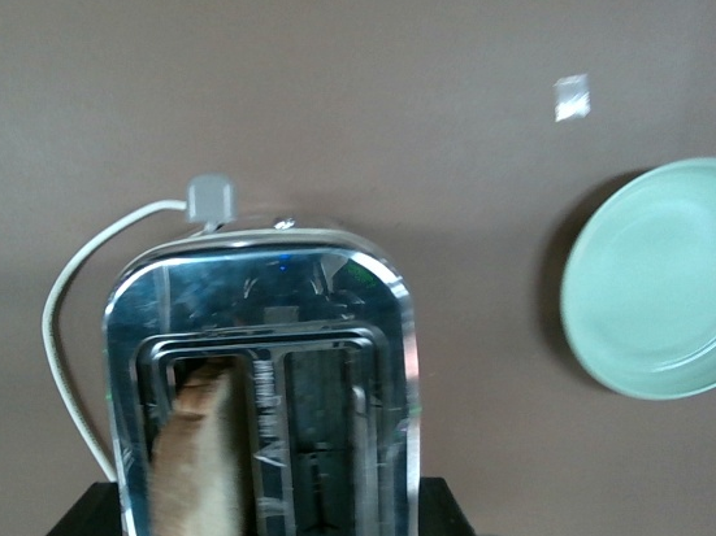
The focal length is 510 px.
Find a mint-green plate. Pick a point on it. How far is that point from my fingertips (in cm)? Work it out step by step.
Where the fingertips would meet: at (272, 491), depth ≈ 16.4 cm
Mint-green plate: at (639, 277), depth ≈ 42.3 cm
Ahead = object depth − fingertip depth = 42.3 − 16.4 = 25.9 cm
Right of the fingertips ≈ 29.5 cm
Down from the fingertips ≈ -8.3 cm
Distance = √(ahead² + right² + down²) = √(25.9² + 29.5² + (-8.3)²) = 40.1 cm
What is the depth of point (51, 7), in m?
0.371
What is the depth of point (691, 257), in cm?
42.2
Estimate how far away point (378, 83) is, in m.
0.391
